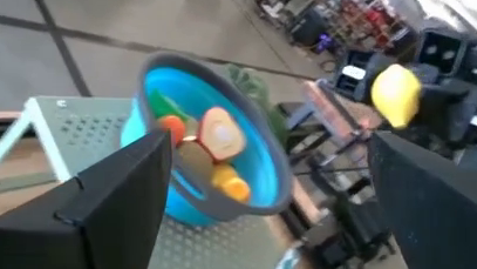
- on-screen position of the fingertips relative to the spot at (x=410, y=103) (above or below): below
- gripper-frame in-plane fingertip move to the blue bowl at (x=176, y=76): left by 3.0 in and down by 3.2 in
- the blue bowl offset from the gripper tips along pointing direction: 12.0 in
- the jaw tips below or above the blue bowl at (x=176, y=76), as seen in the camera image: below
